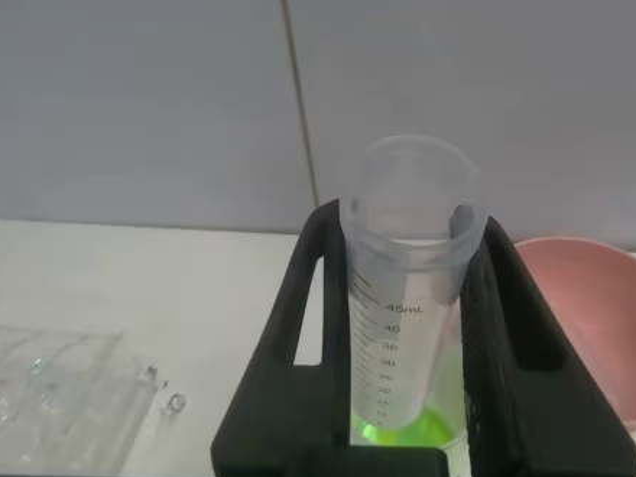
Prompt: Along the viewing direction, how far away is the tube at 409,294?
Response: 10.8 centimetres

Prompt: How far off is the point at 149,273 from whoever took this picture?
Response: 48.0 centimetres

Prompt: Distance from the tube at 409,294 to the point at 149,273?
Response: 41.7 centimetres

Prompt: Find the distance between the point at 510,127 and the camera.
Response: 35.8 centimetres

Prompt: How far off is the point at 330,84 from whoever took this picture?
Response: 36.4 centimetres

Prompt: For the point at 253,123 and the point at 249,405, how much farther from the camera is the first?
Response: 33.1 centimetres

Prompt: Distance, the point at 330,84 to the point at 476,26?
Response: 11.4 centimetres

